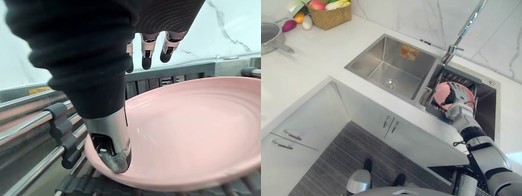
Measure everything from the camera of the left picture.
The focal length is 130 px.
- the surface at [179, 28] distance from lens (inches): 3.1
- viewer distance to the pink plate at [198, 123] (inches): 5.9
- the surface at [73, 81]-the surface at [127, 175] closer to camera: surface at [73, 81]
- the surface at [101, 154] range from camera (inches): 2.5
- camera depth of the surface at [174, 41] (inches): 6.4
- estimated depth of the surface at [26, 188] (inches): 2.5
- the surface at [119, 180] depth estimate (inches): 2.8
